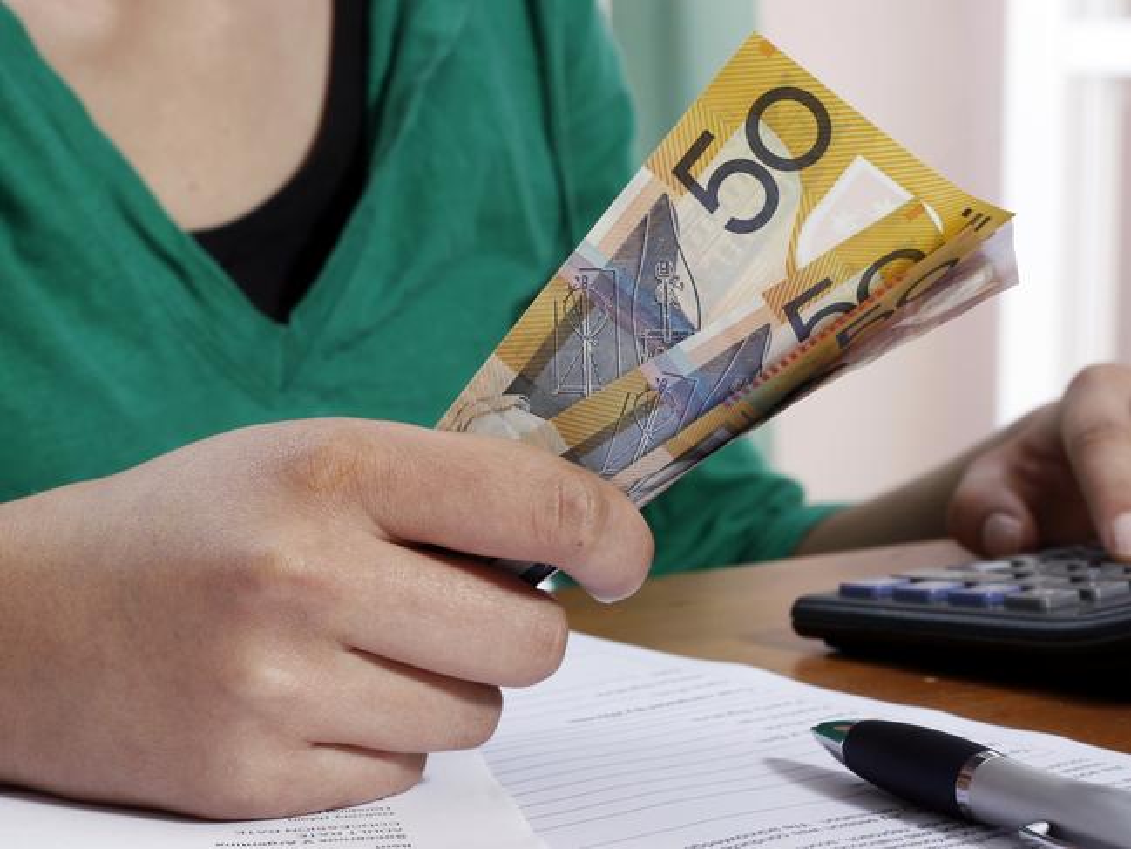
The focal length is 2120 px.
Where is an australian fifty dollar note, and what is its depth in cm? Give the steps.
Position in the image: (732, 283)
Endpoints: (455, 429), (921, 163)
Apparent size = √((921 - 455)² + (429 - 163)²) = 537 px
Physical size ≈ 10.8 cm
Depth = focal length × physical size / apparent size = 2120 × 10.8 / 537 = 42.6 cm
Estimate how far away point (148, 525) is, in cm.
43.4
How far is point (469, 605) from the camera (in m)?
0.429
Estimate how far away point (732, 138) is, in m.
0.418
